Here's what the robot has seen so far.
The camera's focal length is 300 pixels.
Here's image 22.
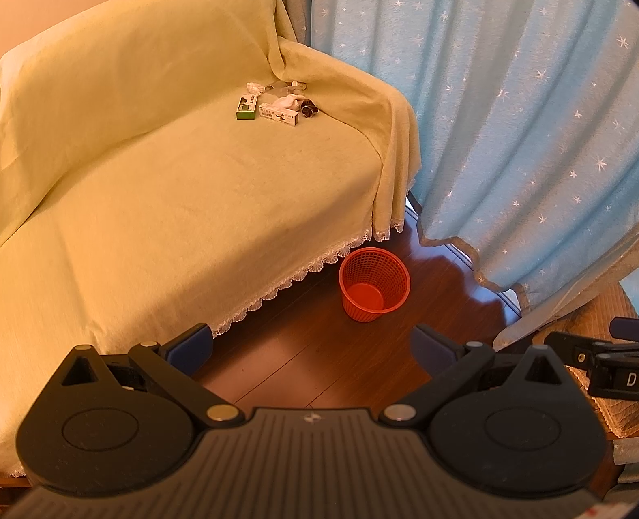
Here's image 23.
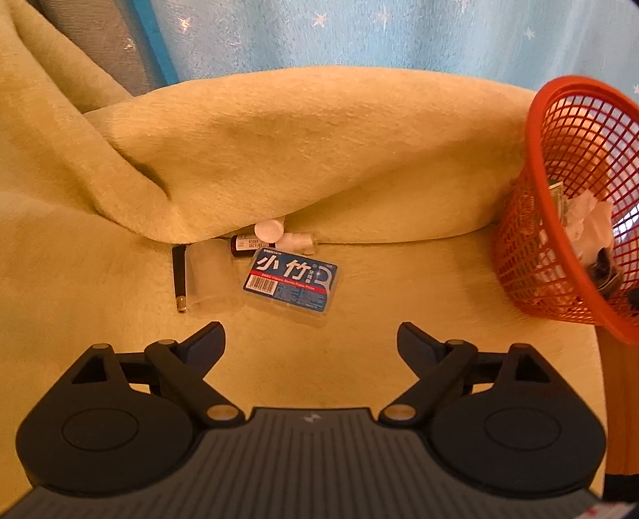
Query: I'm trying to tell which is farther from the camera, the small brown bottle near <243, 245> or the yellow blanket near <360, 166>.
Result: The small brown bottle
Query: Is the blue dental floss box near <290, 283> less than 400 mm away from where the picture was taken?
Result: Yep
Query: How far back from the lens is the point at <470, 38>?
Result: 219 mm
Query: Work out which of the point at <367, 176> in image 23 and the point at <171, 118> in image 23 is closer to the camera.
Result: The point at <171, 118> in image 23
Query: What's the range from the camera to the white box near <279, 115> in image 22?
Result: 782 mm
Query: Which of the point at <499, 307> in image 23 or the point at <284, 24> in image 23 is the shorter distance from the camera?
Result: The point at <284, 24> in image 23
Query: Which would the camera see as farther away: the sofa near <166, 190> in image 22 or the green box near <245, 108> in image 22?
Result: The green box
